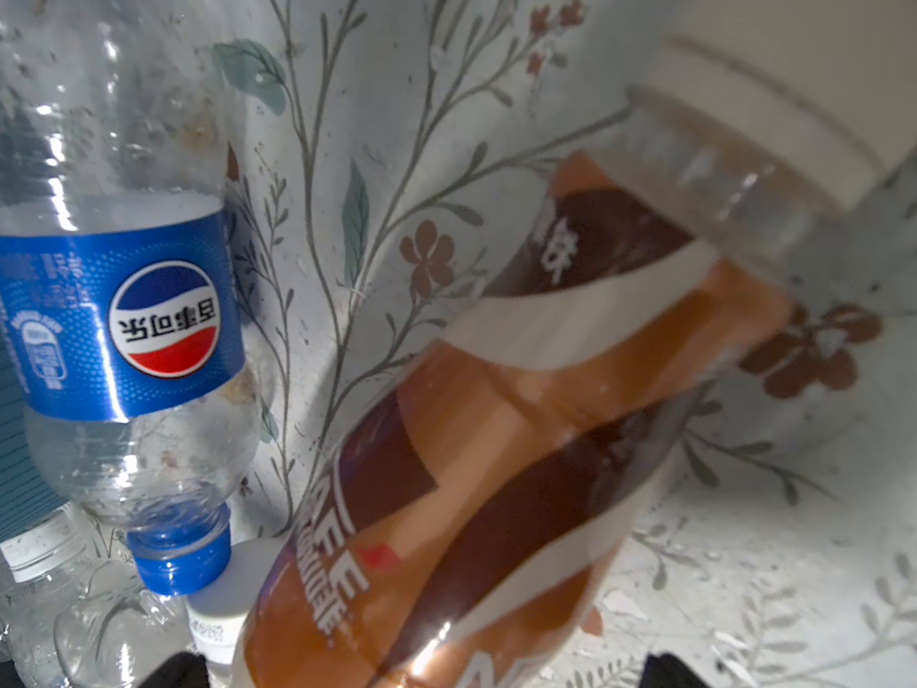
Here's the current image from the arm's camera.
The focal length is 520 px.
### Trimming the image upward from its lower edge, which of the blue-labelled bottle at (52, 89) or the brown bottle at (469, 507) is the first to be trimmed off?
the brown bottle

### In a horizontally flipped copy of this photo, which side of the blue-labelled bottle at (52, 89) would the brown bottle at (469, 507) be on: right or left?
left

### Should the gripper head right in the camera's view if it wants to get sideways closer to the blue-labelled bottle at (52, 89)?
no

